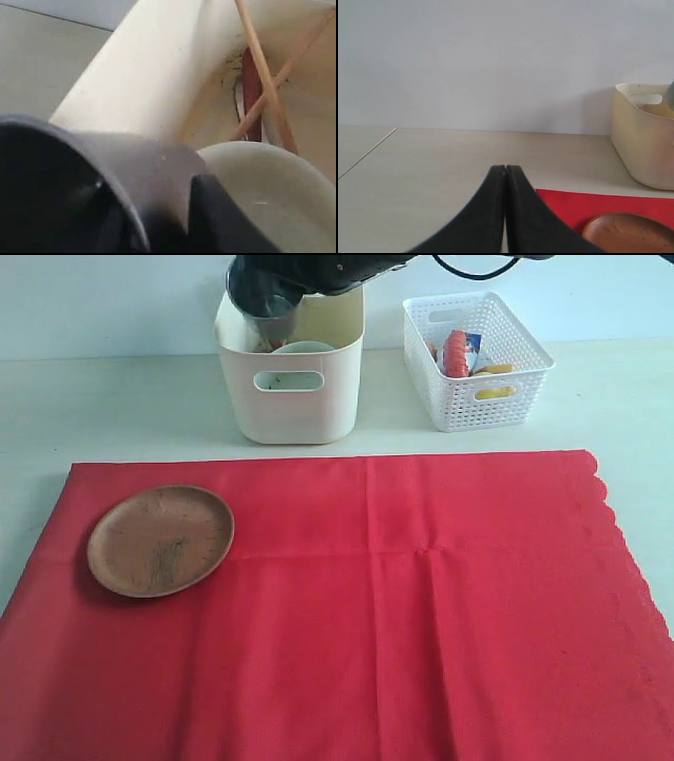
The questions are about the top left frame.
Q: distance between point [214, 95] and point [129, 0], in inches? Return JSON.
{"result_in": 4.5}
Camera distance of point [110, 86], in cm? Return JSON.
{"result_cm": 26.2}
